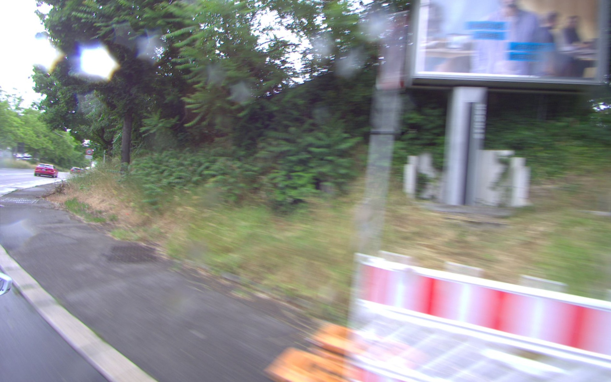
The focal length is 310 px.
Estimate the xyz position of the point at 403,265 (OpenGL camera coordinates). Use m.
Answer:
(1.41, -0.93, -4.58)

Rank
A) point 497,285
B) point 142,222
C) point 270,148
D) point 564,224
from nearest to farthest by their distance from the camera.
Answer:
point 497,285 < point 564,224 < point 142,222 < point 270,148

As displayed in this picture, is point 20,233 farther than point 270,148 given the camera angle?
No

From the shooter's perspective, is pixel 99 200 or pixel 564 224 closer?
pixel 564 224

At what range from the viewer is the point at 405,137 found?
7905mm

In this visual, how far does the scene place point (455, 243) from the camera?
17.6 ft

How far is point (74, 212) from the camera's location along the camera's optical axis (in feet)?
31.7

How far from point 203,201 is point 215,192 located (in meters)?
0.67

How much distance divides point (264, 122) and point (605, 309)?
30.8ft

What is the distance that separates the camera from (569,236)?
4693 millimetres

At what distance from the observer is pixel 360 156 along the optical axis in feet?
25.9

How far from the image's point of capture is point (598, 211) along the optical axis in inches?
218

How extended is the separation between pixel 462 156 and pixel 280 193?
13.5ft

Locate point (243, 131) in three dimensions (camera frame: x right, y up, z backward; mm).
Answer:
(-2153, 2211, -10643)

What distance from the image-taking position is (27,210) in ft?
32.2

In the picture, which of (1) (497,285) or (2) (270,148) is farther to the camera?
(2) (270,148)

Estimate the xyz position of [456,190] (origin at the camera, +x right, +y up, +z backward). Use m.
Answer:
(3.15, 0.19, -6.61)

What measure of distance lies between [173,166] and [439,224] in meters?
6.98

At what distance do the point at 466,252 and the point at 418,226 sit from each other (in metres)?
1.00

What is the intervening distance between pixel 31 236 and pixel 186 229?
10.9 feet

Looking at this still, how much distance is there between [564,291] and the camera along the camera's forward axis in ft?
12.4

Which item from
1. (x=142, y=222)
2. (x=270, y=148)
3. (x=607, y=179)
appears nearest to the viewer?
(x=607, y=179)

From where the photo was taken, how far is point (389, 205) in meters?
6.33
